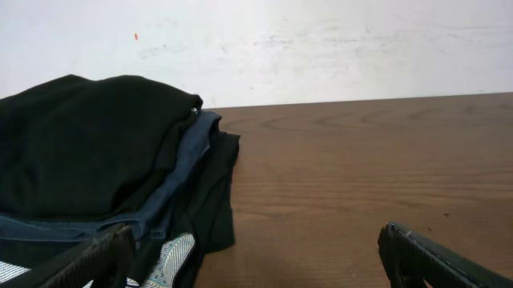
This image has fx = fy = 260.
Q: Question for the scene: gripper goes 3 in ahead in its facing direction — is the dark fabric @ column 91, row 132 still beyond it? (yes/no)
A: yes
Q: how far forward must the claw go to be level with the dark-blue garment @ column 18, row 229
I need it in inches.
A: about 3.6 in
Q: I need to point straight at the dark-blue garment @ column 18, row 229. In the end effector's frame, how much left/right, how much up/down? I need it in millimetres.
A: left by 200 mm, down by 86 mm
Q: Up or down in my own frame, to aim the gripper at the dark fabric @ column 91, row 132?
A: down
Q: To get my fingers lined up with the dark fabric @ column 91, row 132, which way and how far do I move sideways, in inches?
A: left by 6.6 in
